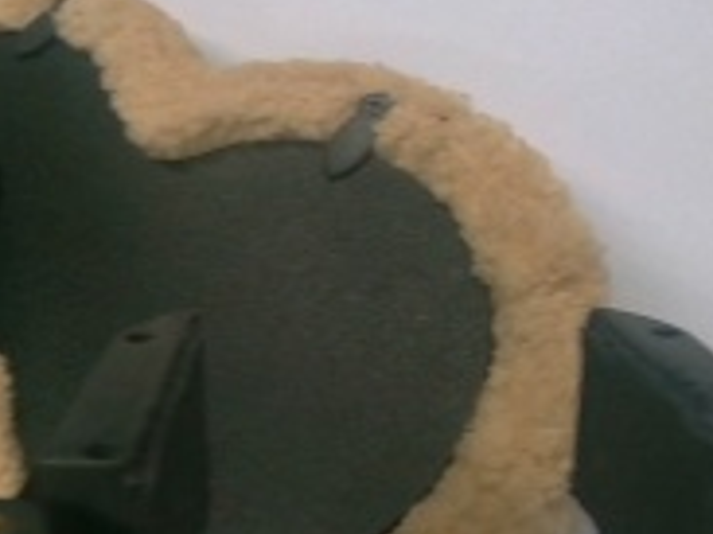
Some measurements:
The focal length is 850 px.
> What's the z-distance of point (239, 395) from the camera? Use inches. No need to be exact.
About 6 in from the camera.
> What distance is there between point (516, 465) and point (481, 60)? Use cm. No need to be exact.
~12 cm
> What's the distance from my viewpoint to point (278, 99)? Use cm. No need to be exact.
17 cm, roughly.
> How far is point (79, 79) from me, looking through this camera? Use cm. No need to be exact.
Point (79, 79) sits about 19 cm away.
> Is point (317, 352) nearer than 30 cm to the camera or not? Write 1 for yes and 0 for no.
1
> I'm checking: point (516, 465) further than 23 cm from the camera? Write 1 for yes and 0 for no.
0
